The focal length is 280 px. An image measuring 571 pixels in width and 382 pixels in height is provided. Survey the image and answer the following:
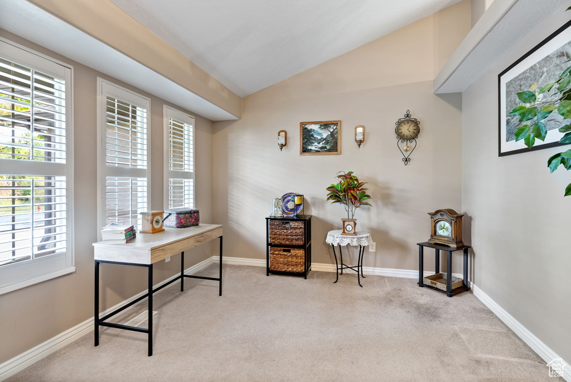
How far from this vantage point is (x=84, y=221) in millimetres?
2373

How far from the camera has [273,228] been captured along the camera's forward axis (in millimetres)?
3771

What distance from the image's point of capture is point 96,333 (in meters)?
2.16

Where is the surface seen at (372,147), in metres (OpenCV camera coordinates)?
(1.21, -0.60, 3.85)

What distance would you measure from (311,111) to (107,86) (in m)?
2.53

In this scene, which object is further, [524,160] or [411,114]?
[411,114]

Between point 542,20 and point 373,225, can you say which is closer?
point 542,20

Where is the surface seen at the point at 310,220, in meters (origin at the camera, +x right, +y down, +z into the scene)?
(0.37, 0.43, 4.05)

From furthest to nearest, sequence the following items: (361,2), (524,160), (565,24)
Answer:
(361,2), (524,160), (565,24)

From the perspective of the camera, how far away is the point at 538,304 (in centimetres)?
215

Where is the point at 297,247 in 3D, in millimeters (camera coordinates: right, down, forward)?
(160, 749, 3715)

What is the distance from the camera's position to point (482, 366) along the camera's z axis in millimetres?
1966

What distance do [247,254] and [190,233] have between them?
6.04 ft

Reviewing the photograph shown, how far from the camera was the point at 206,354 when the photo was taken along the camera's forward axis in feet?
6.87

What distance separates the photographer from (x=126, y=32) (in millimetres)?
2170

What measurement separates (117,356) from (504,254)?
11.2ft

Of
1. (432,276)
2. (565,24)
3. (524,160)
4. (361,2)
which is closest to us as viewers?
(565,24)

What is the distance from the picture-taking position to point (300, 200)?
3.95m

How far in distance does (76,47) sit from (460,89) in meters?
4.01

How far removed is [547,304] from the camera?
2047 millimetres

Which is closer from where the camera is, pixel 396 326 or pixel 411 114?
pixel 396 326

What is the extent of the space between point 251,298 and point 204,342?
89cm

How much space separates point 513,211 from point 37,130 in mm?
3910
